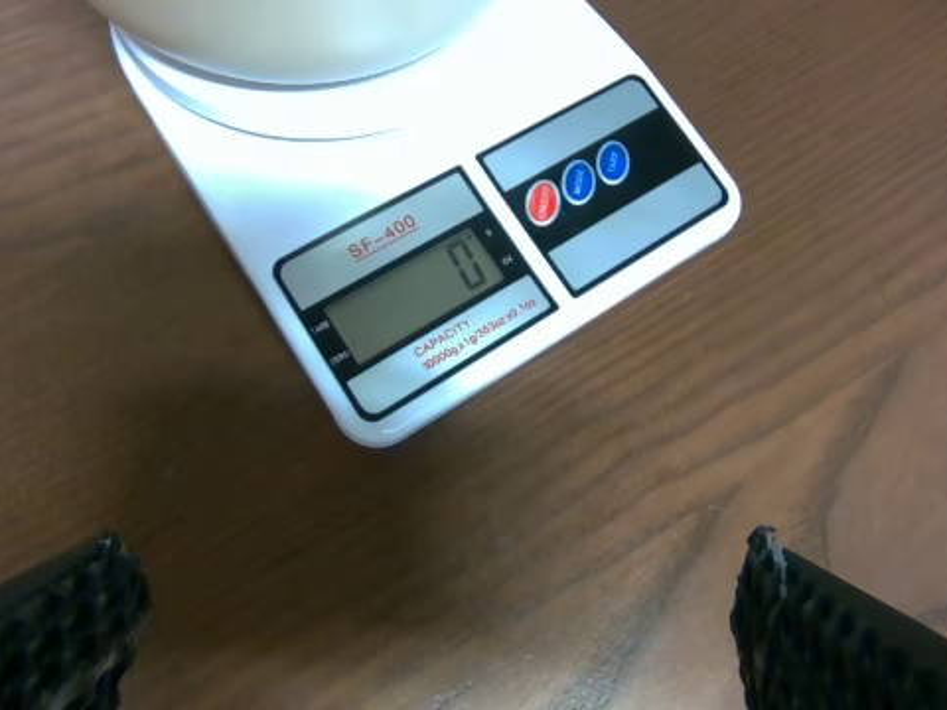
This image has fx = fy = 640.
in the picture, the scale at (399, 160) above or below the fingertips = above
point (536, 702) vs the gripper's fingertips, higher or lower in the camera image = lower
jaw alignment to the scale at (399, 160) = left: 1.4 centimeters; up: 3.9 centimeters
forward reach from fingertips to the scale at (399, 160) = 13.6 centimeters
